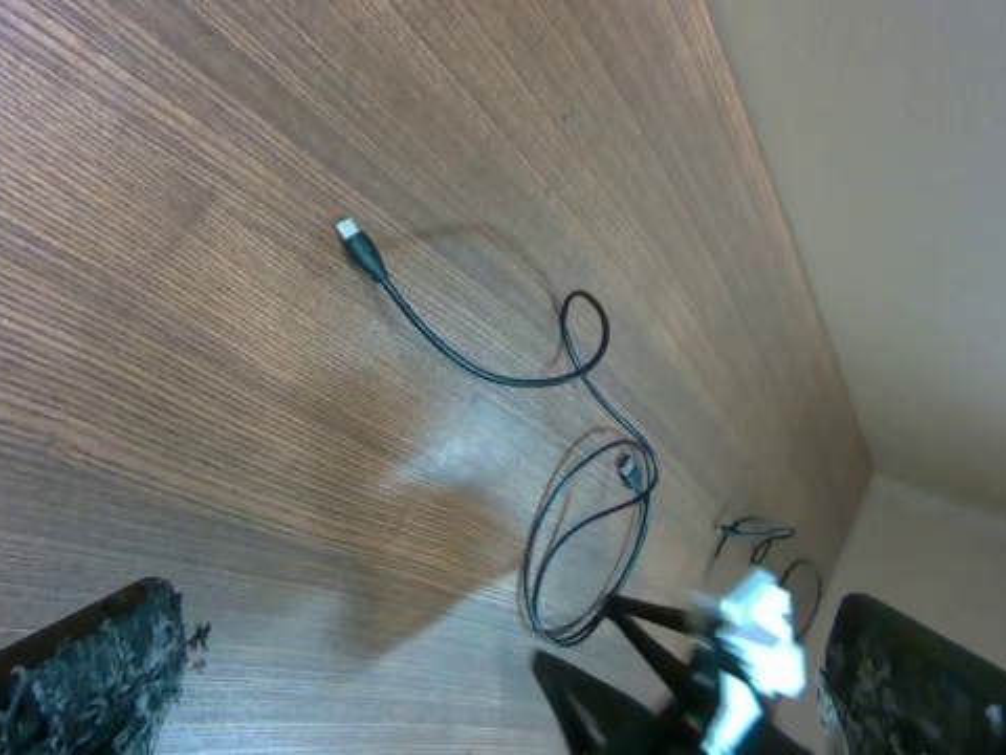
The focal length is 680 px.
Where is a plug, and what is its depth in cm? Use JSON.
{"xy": [361, 250], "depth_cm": 27.9}
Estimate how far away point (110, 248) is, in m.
0.213
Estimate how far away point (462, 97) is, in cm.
29.9
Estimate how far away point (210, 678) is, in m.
0.281
